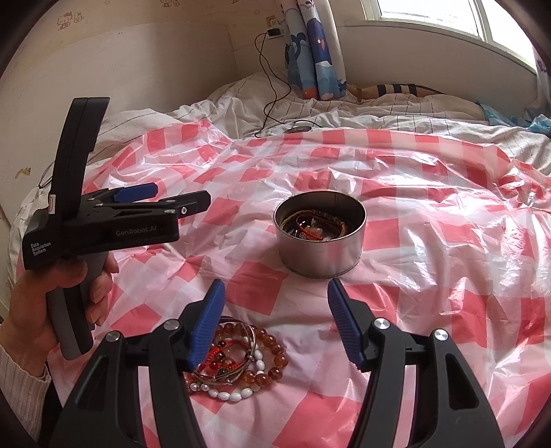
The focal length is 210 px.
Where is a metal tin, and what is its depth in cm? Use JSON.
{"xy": [309, 258], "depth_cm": 19.8}
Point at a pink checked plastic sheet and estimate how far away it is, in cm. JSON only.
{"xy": [458, 241], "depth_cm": 16.8}
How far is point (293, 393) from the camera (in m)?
0.128
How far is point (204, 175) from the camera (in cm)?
43.3
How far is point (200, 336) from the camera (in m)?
0.077
